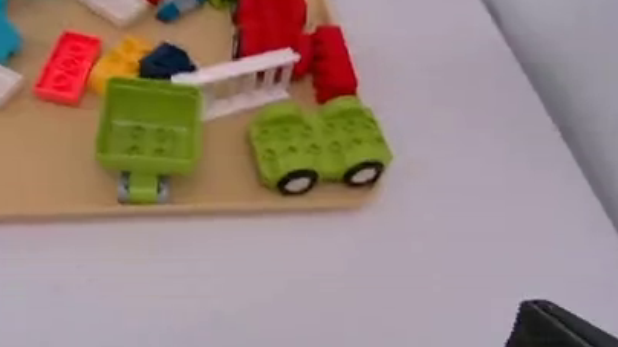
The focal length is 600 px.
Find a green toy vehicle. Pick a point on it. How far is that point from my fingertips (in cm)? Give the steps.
Where the fingertips would meet: pixel (228, 338), depth ≈ 9.5 cm
Green toy vehicle: pixel (335, 141), depth ≈ 41.4 cm
Forward = object depth - fingertip depth = 41.4 - 9.5 = 31.9 cm
Right of the fingertips ≈ 7.6 cm
Down from the fingertips ≈ -1.9 cm
Total distance = √(forward² + right² + down²) = √(31.9² + 7.6² + (-1.9)²) = 32.8 cm
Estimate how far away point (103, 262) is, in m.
0.367
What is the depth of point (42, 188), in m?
0.390
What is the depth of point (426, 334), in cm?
36.6
